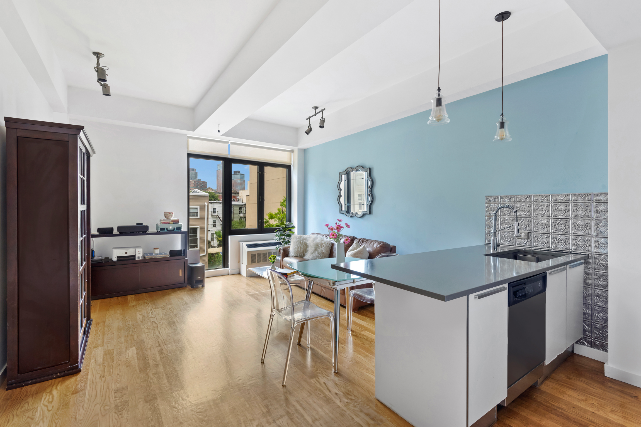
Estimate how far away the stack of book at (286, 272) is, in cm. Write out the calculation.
Opposite edges: (276, 269), (296, 272)
True size: about 18.8 cm
Apparent size = sqrt((296 - 276)^2 + (272 - 269)^2) = 20 px
Focal length: about 310 px
Distance from the camera = focal length * true size / apparent size = 310 * 18.8 / 20 = 291.4 cm
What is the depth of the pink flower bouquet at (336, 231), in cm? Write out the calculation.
Opposite edges: (325, 226), (350, 226)
True size: about 23.9 cm
Apparent size = 350 - 325 = 25 px
Distance from the camera = focal length * true size / apparent size = 310 * 23.9 / 25 = 296.4 cm
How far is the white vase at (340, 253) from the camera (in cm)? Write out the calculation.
Opposite edges: (340, 242), (340, 263)
True size: about 19.6 cm
Apparent size = 263 - 242 = 21 px
Distance from the camera = focal length * true size / apparent size = 310 * 19.6 / 21 = 289.3 cm
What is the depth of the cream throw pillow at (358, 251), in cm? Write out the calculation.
Opposite edges: (346, 252), (368, 255)
True size: about 28.6 cm
Apparent size = sqrt((368 - 346)^2 + (255 - 252)^2) = 22 px
Distance from the camera = focal length * true size / apparent size = 310 * 28.6 / 22 = 403.0 cm
